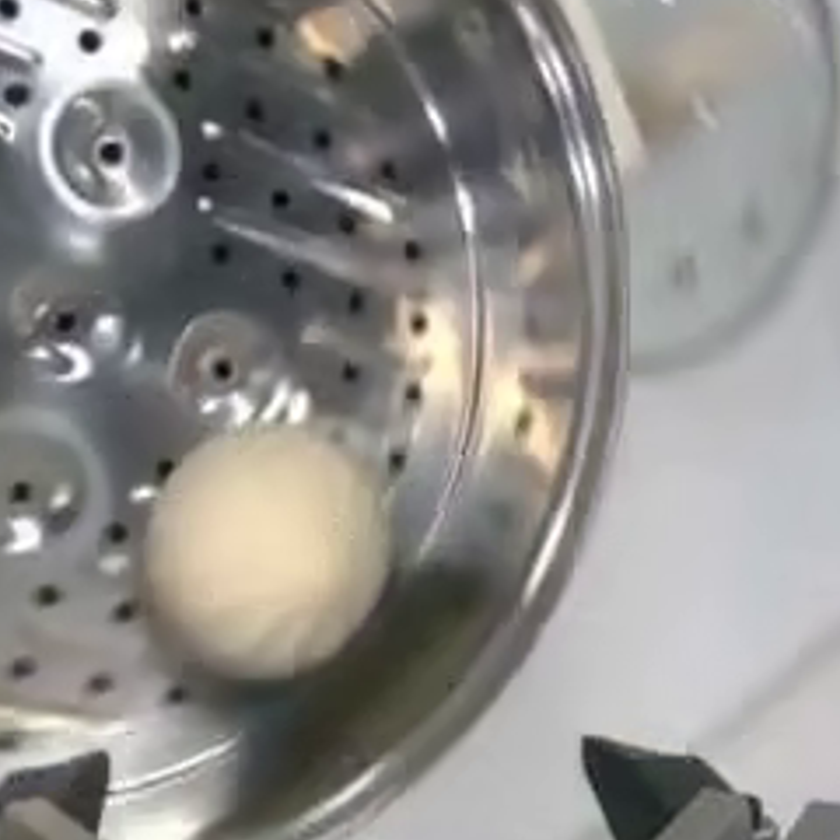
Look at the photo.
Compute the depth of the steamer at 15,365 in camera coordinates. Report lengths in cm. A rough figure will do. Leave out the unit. 33
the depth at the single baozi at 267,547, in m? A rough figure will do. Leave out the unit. 0.33
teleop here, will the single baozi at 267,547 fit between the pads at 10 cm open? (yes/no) yes
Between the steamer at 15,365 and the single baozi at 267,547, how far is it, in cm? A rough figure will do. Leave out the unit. 9
